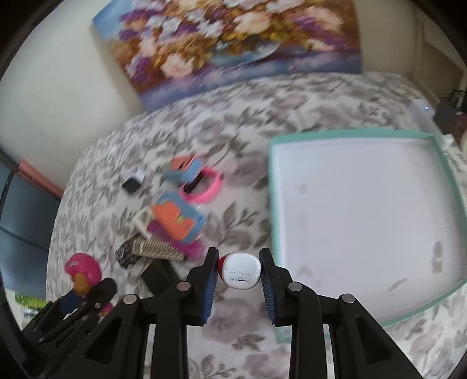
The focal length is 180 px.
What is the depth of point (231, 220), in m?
0.224
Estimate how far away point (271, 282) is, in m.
0.078
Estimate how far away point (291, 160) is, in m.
0.228
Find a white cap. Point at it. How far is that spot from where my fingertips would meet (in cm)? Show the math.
Where the fingertips would meet: at (238, 254), depth ≈ 12.9 cm
White cap: at (240, 269), depth ≈ 8.9 cm
Forward = object depth - fingertip depth = 8.9 - 12.9 = -4.0 cm
Right of the fingertips ≈ 0.1 cm
Down from the fingertips ≈ -0.3 cm
Distance = √(forward² + right² + down²) = √((-4.0)² + 0.1² + (-0.3)²) = 4.0 cm
